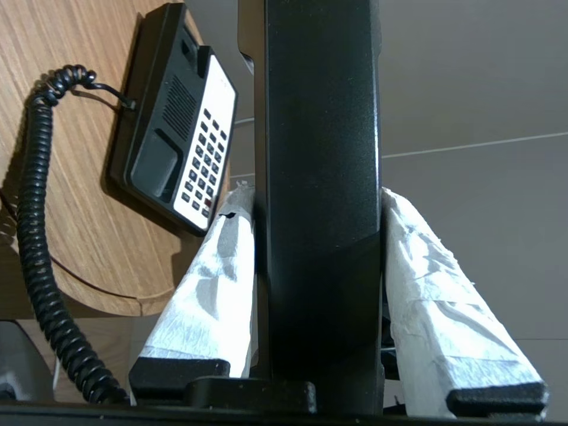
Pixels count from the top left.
> Going by depth from the camera, is pixel (x=523, y=331) the nearer one relative to pixel (x=15, y=94)?
No
> At what distance from the camera does pixel (x=555, y=149) appear?
103.1 cm
> What's the length of the vector from pixel (x=429, y=104) to pixel (x=501, y=176)?
32.7 cm
> How far from pixel (x=15, y=94) is pixel (x=523, y=331)?
110.8 cm
